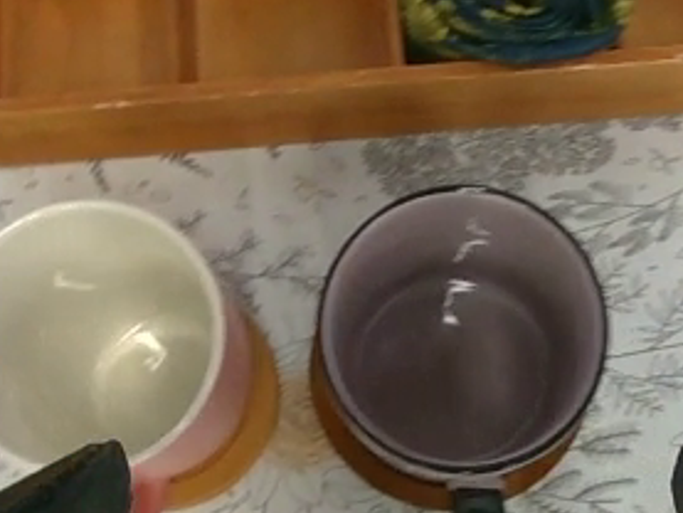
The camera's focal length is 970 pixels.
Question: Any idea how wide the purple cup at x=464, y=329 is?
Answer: Around 8.3 centimetres.

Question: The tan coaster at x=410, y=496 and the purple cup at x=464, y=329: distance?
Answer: Around 6.8 centimetres.

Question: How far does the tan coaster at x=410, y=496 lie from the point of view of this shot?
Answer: Around 36.8 centimetres.

